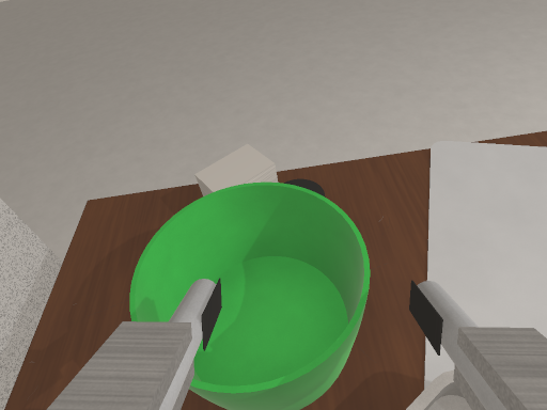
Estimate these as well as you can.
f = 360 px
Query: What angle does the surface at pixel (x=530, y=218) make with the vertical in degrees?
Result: About 90°
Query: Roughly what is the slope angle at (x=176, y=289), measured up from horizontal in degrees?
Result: About 83°
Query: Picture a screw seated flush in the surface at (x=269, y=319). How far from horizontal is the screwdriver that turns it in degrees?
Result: About 90°
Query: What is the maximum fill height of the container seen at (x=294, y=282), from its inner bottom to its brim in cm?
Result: About 7.1 centimeters
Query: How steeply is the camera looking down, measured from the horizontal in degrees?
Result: About 46°
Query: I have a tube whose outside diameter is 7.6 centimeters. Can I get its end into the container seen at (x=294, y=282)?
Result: Yes
